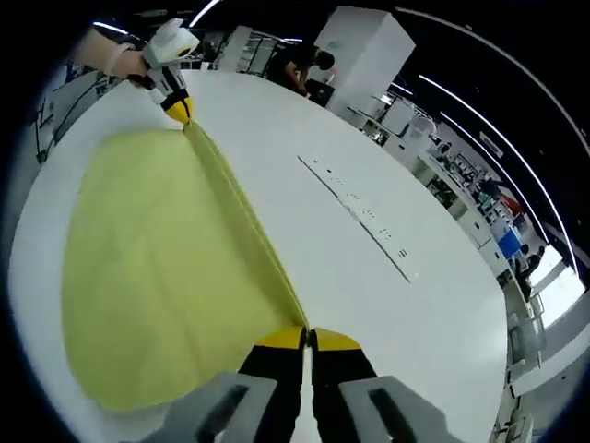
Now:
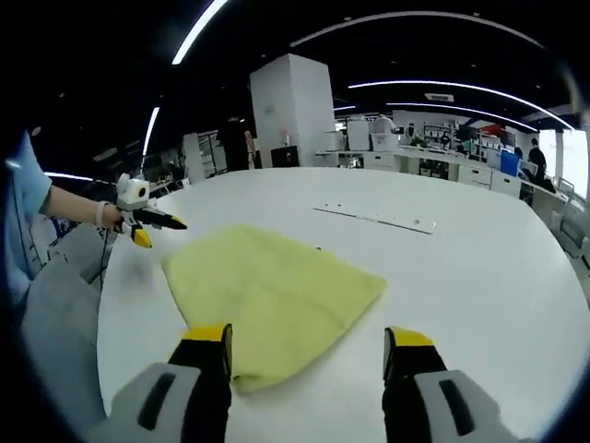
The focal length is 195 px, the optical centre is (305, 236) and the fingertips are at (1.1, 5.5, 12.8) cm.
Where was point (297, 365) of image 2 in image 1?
[125, 404]
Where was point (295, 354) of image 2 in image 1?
[127, 385]
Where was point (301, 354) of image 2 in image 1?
[135, 390]
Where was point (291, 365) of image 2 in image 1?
[118, 399]
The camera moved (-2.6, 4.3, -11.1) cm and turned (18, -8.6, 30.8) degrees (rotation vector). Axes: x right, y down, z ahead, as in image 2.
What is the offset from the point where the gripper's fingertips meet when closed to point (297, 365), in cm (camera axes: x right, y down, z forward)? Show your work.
Match in image 1: (125, 404)
Lens distortion: too large to triangulate
Depth ≈ 13.9 cm
Right of the camera ≈ -0.7 cm
Down from the camera ≈ 11.0 cm
Offset = (right, down, depth) − fingertips = (-0.7, 11.0, 13.9) − (1.1, 5.5, 12.8) = (-1.8, 5.5, 1.1) cm
If I closed now, would that point be between the fingertips? no
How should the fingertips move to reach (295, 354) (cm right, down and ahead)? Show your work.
Match in image 1: (127, 385)
Lens distortion: too large to triangulate
Depth ≈ 15.1 cm
Right of the camera ≈ -0.9 cm
Down from the camera ≈ 10.6 cm
Offset = (right, down, depth) − fingertips = (-0.9, 10.6, 15.1) − (1.1, 5.5, 12.8) = (-2.0, 5.1, 2.3) cm
If I closed now, would that point be between the fingertips? no
